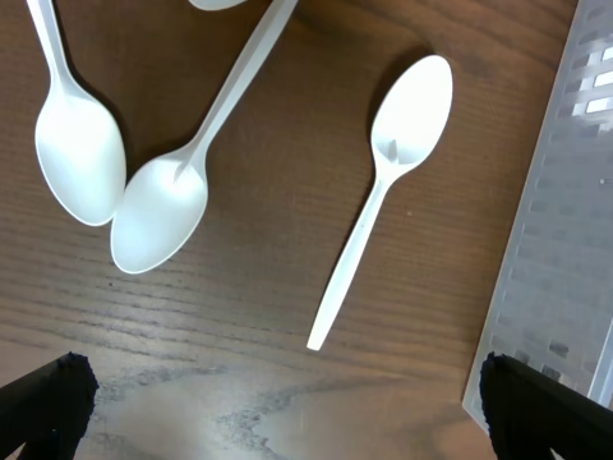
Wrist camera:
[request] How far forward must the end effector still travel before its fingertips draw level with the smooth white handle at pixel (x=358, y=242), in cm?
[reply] 13.4 cm
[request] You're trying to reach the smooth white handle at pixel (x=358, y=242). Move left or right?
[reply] Right
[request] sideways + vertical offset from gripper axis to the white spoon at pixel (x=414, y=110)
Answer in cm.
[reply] 7.0 cm right; 3.3 cm up
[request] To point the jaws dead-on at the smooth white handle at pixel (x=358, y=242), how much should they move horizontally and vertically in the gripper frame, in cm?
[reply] 4.2 cm right; 3.6 cm down
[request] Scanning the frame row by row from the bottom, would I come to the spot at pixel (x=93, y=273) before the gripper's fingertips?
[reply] No
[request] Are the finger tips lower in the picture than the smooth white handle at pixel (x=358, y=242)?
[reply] Yes
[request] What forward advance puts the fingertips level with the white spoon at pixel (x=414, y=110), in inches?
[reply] 6.0 in
